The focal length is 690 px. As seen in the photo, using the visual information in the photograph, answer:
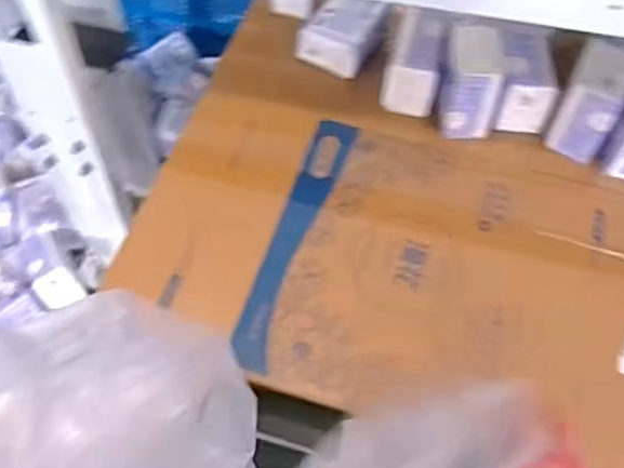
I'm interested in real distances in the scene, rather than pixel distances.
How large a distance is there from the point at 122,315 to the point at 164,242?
0.21 meters

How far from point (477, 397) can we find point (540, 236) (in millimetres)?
410

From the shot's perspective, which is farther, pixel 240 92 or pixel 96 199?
pixel 96 199

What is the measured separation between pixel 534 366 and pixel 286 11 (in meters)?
0.62

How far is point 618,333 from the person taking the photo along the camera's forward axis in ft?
2.67

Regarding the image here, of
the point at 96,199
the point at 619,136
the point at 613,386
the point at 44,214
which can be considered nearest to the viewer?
the point at 613,386

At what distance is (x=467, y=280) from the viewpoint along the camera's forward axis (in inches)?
32.76

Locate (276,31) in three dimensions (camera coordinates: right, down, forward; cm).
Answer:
(-5.5, -30.9, 102.4)

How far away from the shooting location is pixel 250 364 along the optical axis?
0.79 meters

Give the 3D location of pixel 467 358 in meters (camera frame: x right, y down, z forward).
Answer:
(0.173, 0.137, 0.787)

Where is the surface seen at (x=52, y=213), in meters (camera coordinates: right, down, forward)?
(-0.497, -0.041, 1.300)

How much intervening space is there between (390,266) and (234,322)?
198mm

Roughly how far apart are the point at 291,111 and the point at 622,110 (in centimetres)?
41.8

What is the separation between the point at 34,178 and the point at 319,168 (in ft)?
2.35

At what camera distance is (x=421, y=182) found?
88.0 centimetres

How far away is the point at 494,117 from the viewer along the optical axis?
2.970 ft

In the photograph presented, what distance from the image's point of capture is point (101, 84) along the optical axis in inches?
44.91

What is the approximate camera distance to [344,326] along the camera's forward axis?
2.636 feet

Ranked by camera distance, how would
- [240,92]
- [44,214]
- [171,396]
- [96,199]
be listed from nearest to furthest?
[171,396] → [240,92] → [96,199] → [44,214]

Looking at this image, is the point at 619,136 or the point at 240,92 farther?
the point at 240,92

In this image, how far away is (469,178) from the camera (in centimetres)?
88.9

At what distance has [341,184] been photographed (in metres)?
0.88
